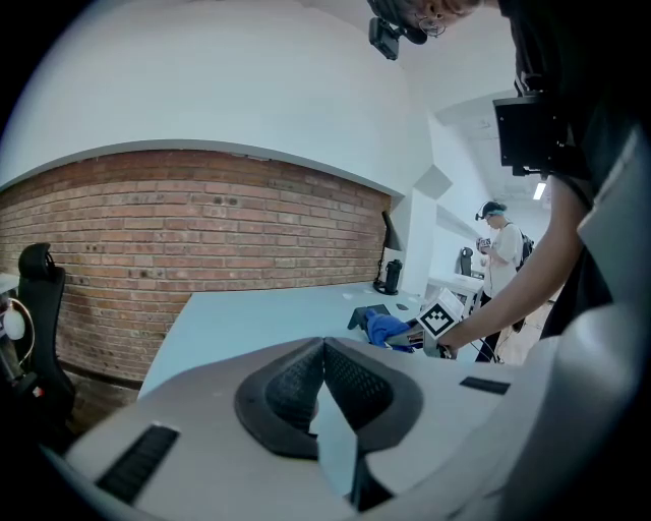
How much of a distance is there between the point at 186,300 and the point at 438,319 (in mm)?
986

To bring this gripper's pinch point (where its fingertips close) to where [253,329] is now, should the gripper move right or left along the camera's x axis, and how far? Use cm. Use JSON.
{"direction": "left", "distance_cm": 24.2}

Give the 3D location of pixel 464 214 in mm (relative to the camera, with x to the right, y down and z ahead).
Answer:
(1857, -594, 1593)

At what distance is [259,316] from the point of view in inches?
20.70

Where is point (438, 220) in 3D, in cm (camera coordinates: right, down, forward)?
(135.9, -45.9, 156.4)

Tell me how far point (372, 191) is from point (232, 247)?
961 millimetres

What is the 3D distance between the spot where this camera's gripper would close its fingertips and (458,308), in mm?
310

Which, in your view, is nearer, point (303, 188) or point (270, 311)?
point (270, 311)

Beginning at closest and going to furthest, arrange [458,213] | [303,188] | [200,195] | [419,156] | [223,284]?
[200,195] → [223,284] → [303,188] → [419,156] → [458,213]

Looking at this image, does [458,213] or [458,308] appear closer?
[458,308]

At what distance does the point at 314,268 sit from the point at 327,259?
92 mm

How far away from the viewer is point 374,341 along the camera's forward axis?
360mm

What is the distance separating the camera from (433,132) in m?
0.78

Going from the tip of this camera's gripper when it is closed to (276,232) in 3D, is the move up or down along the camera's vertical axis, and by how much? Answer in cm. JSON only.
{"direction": "up", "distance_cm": 18.9}

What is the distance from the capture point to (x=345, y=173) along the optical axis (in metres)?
0.77

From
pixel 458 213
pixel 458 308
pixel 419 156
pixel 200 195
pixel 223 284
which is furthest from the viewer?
pixel 458 213

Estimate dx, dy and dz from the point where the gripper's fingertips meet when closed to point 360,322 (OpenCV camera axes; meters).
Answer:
(0.103, 0.145, 0.343)

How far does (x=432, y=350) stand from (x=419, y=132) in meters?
1.35

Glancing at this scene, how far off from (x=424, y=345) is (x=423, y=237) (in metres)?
1.05

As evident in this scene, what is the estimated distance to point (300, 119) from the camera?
1.874 ft

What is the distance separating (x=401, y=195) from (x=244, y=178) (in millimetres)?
1017

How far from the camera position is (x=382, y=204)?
42.84 inches

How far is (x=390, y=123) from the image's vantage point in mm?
814

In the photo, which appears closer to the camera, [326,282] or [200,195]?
[200,195]

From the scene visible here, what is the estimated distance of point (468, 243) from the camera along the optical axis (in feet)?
7.45

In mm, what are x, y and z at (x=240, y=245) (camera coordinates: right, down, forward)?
(-414, -63, 696)

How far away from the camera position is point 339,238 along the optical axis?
3.128 feet
